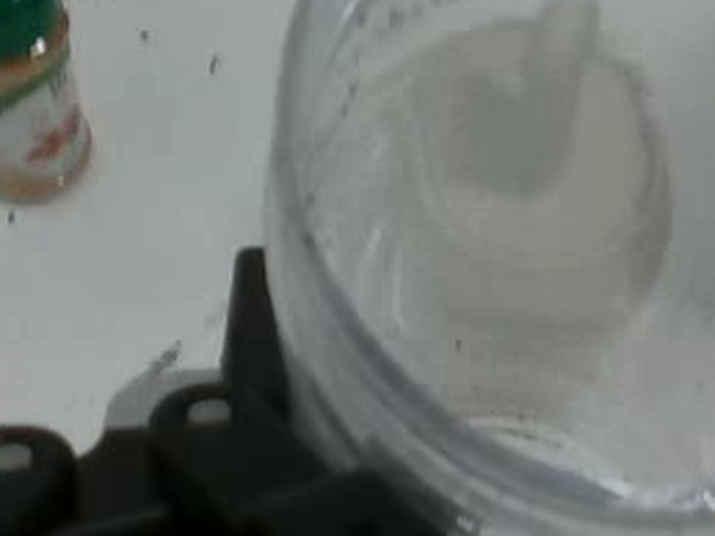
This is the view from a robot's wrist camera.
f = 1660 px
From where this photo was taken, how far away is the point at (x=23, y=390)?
It's roughly 47.7 cm from the lens.
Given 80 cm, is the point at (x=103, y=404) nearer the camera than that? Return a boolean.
True
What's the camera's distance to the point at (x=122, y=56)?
It's roughly 53.4 cm from the lens.
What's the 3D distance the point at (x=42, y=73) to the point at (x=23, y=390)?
My estimate is 9.3 cm.
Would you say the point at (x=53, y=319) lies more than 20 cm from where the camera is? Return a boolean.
True
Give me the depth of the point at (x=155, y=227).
That's 50.4 cm.
